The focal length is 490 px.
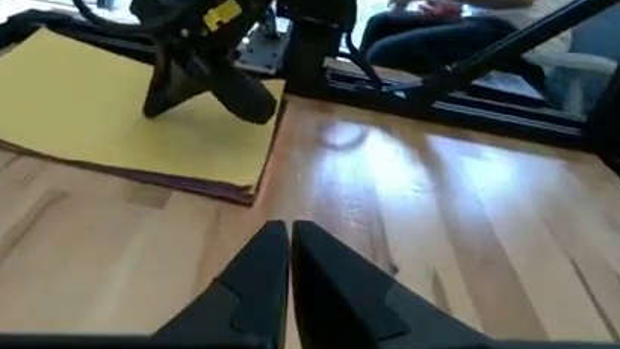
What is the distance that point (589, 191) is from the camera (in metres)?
0.533

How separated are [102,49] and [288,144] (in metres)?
0.290

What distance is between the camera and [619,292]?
391 millimetres

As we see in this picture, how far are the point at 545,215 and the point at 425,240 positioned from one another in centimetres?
14.6

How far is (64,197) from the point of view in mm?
337

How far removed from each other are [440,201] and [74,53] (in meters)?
0.423

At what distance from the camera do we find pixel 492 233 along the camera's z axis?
42.3cm

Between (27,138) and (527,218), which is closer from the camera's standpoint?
(27,138)

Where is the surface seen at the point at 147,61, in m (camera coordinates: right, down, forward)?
(-0.203, -0.141, 0.586)

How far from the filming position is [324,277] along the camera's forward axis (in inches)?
3.16

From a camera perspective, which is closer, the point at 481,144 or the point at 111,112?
the point at 111,112

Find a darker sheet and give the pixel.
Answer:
(210, 186)

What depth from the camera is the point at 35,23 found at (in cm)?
58.9

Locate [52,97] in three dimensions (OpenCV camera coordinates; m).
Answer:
(-0.252, -0.076, 0.449)

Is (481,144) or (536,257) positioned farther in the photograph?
(481,144)

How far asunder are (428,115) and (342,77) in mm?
113

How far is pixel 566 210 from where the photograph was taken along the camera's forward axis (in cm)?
48.6

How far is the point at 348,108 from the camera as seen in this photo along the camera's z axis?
0.601 metres
